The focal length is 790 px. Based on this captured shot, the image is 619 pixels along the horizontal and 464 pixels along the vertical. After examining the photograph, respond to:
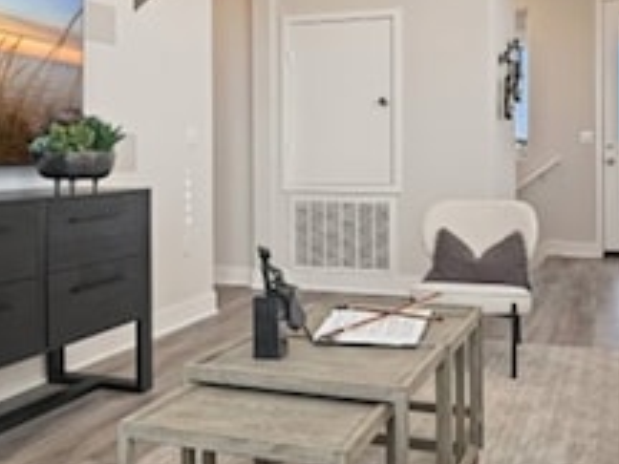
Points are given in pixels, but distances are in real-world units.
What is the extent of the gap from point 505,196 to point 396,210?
85 centimetres

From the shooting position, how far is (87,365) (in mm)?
3768

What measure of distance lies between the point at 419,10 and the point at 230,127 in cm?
169

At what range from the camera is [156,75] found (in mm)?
4199

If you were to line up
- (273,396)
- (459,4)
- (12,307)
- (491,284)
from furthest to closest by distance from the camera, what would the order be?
(459,4), (491,284), (12,307), (273,396)

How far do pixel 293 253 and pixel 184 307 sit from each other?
133 cm

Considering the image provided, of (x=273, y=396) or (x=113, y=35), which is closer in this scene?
(x=273, y=396)

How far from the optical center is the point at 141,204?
3.42 metres

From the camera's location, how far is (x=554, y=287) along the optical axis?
18.6 ft

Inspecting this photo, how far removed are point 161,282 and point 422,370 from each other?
275 centimetres

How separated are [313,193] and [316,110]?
1.96 ft

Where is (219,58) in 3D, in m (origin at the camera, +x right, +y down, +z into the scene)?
(-0.68, -1.35, 6.00)

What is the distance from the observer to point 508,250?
3.78 meters

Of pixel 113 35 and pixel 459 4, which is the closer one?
pixel 113 35

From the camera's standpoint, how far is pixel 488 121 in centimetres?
517

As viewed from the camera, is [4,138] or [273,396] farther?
[4,138]

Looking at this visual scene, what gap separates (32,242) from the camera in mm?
2834

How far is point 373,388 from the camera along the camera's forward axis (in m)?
1.75

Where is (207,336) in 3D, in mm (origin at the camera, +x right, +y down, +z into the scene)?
(-530, 538, 4322)

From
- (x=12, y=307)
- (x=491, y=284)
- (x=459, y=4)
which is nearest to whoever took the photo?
(x=12, y=307)

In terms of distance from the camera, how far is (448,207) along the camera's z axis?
13.5ft

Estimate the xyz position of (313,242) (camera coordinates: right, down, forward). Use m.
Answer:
(0.05, 0.05, 5.70)

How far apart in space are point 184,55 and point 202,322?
1.53 meters
